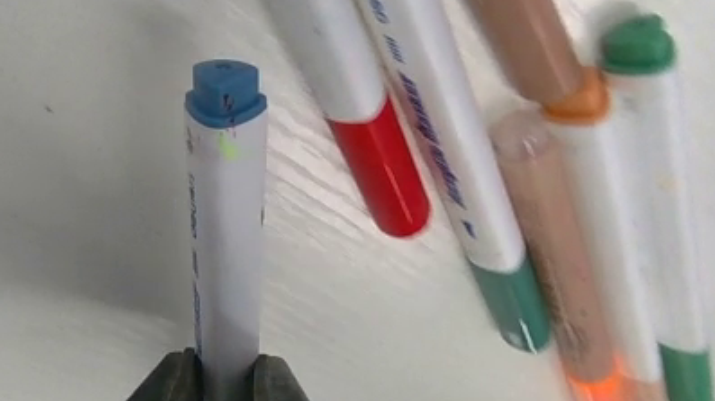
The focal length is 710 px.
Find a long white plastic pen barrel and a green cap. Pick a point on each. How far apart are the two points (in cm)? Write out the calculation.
Long white plastic pen barrel: at (226, 121), depth: about 10.5 cm
Green cap: at (638, 47), depth: about 13.0 cm
Difference across the image: about 7.9 cm
Depth difference = 13.0 - 10.5 = 2.5 cm
Straight-line distance = sqrt(difference across the image^2 + depth difference^2) = sqrt(7.9^2 + 2.5^2) = 8.3 cm
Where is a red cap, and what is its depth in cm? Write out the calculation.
Position in the image: (375, 146)
Edge pixels: (356, 183), (413, 161)
Size in pixels = sqrt((413 - 356)^2 + (183 - 161)^2) = 61 px
Actual size: about 1.2 cm
Depth = focal length * actual size / size in pixels = 710 * 1.2 / 61 = 14.0 cm
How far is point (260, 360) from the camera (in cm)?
13.7
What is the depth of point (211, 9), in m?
0.12
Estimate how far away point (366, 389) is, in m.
0.18
